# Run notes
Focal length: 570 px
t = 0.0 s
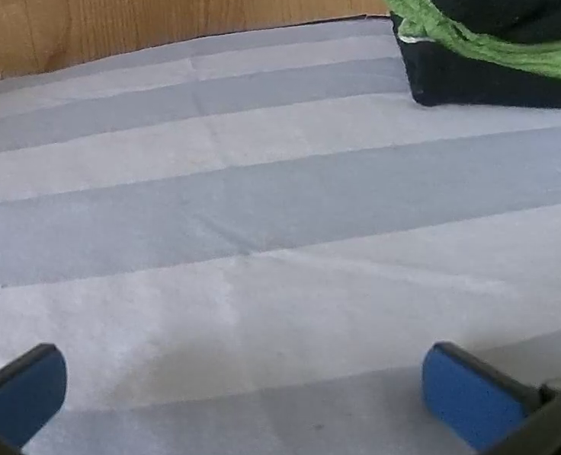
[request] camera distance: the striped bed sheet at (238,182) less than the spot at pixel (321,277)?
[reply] no
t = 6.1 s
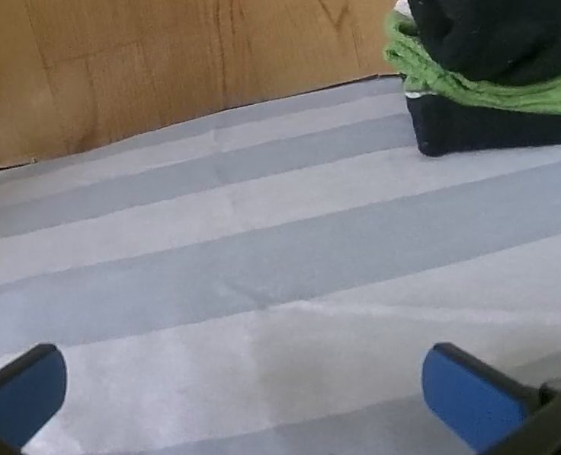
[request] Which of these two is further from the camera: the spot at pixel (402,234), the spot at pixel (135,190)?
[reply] spot at pixel (135,190)
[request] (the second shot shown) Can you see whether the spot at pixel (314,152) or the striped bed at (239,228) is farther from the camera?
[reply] spot at pixel (314,152)
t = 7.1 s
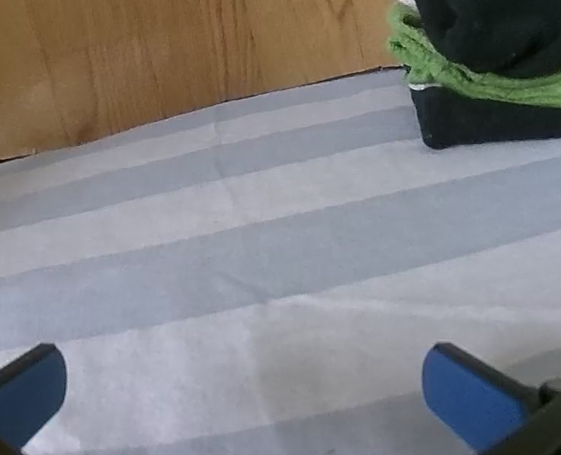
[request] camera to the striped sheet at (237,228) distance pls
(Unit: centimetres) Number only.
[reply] 28.4
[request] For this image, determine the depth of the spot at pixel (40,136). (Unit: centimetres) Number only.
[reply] 49.4
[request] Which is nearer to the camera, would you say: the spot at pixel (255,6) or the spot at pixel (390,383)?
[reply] spot at pixel (390,383)
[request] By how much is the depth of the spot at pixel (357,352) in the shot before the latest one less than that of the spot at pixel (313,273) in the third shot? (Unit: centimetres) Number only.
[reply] 4.0
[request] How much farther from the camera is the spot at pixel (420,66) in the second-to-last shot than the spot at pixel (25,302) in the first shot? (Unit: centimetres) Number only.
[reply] 12.9
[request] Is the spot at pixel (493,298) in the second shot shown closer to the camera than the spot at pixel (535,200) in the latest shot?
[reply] yes
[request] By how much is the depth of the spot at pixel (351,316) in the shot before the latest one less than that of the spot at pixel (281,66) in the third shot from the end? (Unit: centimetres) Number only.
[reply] 15.7
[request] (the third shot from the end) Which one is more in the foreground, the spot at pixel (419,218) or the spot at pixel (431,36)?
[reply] spot at pixel (419,218)
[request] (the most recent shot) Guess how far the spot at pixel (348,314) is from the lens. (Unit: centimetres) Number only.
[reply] 21.2
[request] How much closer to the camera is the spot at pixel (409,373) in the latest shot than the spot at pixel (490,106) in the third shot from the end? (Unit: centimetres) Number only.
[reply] 11.6
